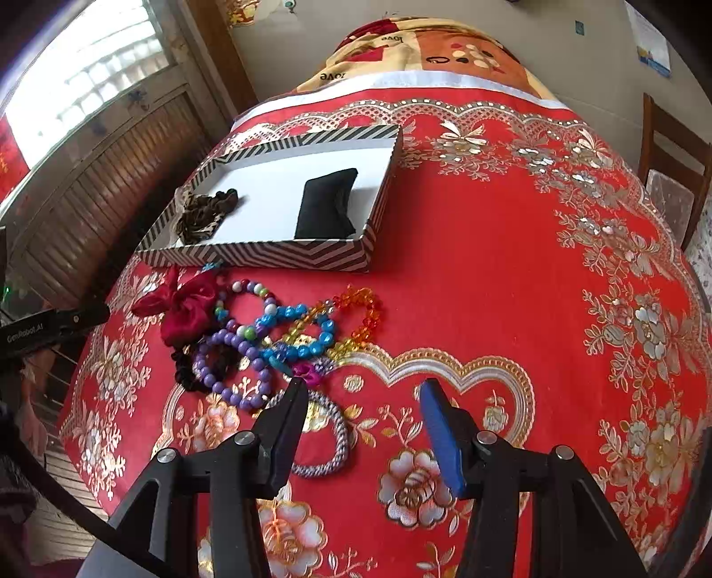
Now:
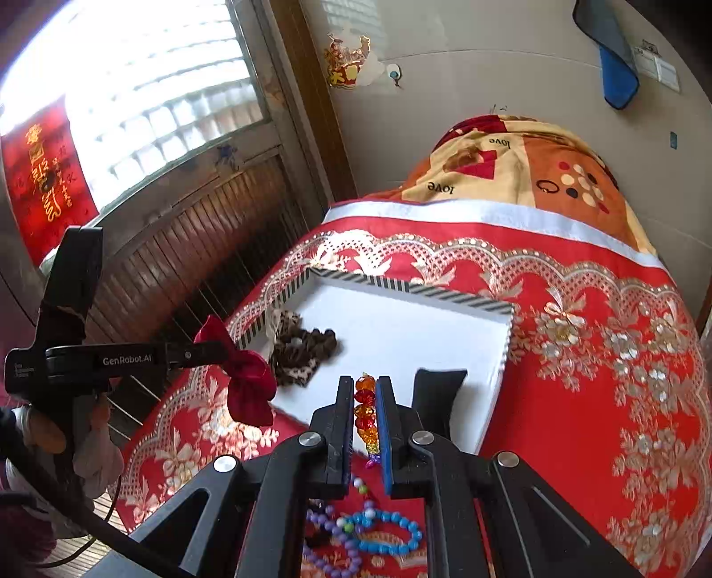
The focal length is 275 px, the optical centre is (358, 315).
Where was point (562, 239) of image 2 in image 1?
[452, 88]
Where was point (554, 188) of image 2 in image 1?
[444, 60]
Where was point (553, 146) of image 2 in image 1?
[445, 34]
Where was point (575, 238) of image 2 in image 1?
[465, 86]
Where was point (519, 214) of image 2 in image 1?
[406, 77]
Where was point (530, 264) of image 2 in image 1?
[421, 108]
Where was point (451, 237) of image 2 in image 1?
[343, 104]
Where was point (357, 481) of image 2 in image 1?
[256, 286]
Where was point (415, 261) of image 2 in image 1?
[310, 128]
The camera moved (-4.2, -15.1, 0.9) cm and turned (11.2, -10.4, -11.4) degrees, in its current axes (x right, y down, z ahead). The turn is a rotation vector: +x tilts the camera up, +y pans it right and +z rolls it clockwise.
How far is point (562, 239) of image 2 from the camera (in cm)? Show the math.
Same point in image 1: (452, 88)
Lens distortion: too large to triangulate
Estimated depth ≈ 34.2 cm
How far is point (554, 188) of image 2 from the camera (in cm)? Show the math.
Same point in image 1: (444, 60)
Lens distortion: too large to triangulate
Estimated depth ≈ 39.2 cm
